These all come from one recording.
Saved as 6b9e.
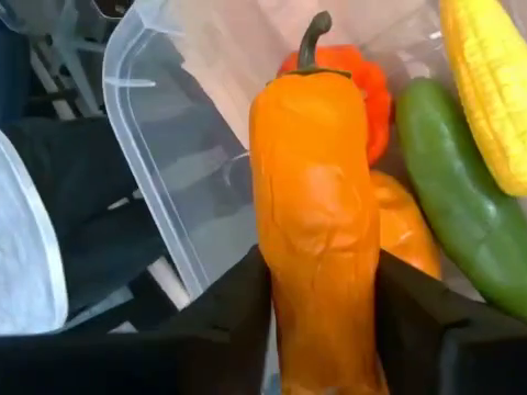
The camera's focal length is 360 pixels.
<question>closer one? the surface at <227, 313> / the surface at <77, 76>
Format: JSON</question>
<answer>{"answer": "surface at <227, 313>"}</answer>
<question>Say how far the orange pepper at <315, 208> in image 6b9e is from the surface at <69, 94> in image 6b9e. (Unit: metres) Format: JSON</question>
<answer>{"answer_m": 2.01}</answer>
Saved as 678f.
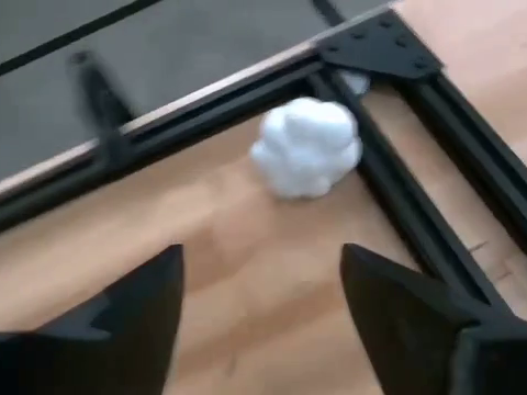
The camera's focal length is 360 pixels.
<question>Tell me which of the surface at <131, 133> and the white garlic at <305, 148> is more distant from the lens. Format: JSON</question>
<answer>{"answer": "surface at <131, 133>"}</answer>
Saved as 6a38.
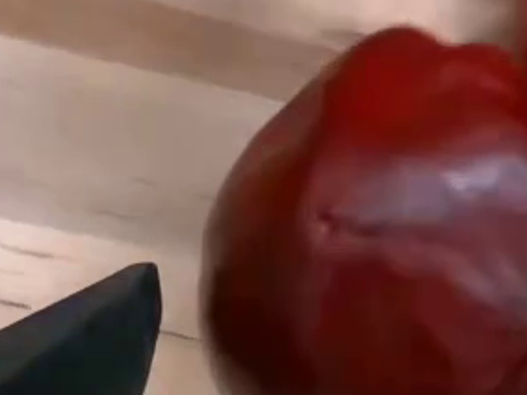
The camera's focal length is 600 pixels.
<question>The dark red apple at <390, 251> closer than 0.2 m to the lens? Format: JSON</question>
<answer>{"answer": true}</answer>
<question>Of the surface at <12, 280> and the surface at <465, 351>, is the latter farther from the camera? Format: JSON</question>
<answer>{"answer": false}</answer>
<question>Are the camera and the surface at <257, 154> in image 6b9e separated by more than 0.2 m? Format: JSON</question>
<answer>{"answer": false}</answer>
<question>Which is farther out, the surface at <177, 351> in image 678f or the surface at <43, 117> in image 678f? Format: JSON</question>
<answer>{"answer": "surface at <43, 117> in image 678f"}</answer>
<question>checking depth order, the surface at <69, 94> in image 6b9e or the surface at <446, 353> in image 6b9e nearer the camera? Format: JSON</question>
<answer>{"answer": "surface at <446, 353> in image 6b9e"}</answer>
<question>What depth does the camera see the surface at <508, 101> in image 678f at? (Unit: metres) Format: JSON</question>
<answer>{"answer_m": 0.24}</answer>
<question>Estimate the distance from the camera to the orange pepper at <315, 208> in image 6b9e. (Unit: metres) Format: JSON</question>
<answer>{"answer_m": 0.08}</answer>
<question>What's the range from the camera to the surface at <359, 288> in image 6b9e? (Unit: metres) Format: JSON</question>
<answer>{"answer_m": 0.08}</answer>
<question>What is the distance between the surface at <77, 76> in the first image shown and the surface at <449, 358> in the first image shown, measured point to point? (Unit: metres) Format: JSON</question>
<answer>{"answer_m": 2.01}</answer>
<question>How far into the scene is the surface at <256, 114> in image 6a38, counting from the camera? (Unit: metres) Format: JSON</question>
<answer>{"answer_m": 0.15}</answer>
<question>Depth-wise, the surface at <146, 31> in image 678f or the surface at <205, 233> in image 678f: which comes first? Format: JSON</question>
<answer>{"answer": "surface at <205, 233> in image 678f"}</answer>
